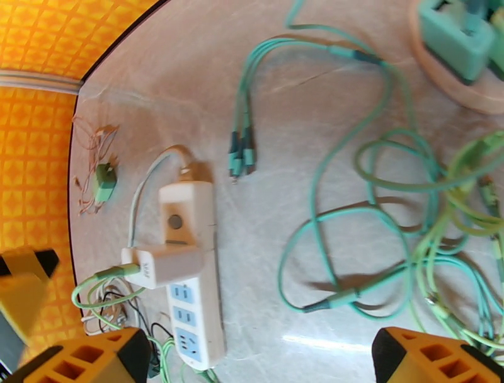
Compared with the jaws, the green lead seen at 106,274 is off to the left.
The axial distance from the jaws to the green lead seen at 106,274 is 6 centimetres.
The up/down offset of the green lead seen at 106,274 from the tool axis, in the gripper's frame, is 3 centimetres down.
